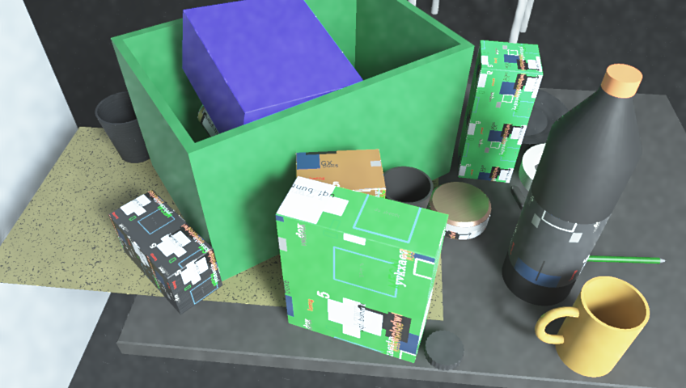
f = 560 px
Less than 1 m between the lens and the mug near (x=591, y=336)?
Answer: Yes
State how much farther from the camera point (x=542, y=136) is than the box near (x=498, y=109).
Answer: About 0.152 m
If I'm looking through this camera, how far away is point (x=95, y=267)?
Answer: About 0.730 m
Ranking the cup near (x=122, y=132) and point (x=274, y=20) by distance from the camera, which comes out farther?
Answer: The cup near (x=122, y=132)
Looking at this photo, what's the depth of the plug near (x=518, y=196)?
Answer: About 0.812 m
